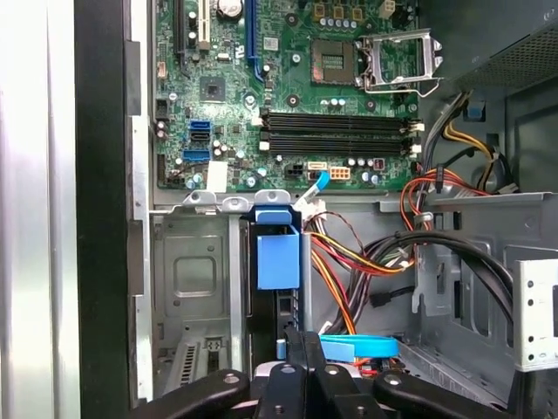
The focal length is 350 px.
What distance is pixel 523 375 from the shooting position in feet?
0.667

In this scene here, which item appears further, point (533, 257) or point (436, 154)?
point (436, 154)

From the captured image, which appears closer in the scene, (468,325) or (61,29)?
(61,29)

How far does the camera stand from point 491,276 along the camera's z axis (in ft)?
0.767

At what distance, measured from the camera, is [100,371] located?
13.7 centimetres

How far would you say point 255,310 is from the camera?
6.63 inches

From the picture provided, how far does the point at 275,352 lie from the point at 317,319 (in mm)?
163

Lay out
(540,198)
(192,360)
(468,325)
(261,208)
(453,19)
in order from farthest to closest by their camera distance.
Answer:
1. (468,325)
2. (453,19)
3. (192,360)
4. (540,198)
5. (261,208)

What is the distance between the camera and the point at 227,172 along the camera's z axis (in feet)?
0.985

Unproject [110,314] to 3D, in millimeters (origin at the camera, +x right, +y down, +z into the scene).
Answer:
(-68, 40, 138)

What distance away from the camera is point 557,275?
0.620 ft

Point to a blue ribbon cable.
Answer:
[358,347]

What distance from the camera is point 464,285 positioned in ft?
1.109

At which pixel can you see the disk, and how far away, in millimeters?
[279,260], 166 millimeters

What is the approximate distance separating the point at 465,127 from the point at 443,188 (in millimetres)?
99

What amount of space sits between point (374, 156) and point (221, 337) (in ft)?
0.709

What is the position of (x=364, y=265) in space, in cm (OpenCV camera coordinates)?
(6.5, 3.9, 26.0)

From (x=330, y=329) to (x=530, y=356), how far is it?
12.4cm

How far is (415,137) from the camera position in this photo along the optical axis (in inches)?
12.25
